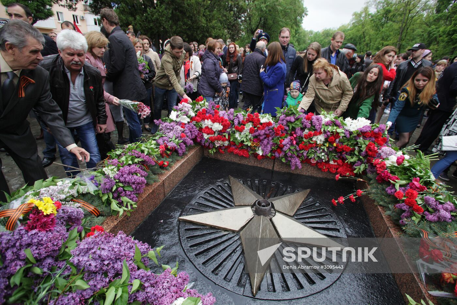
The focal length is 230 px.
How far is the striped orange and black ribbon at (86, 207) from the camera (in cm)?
189.1
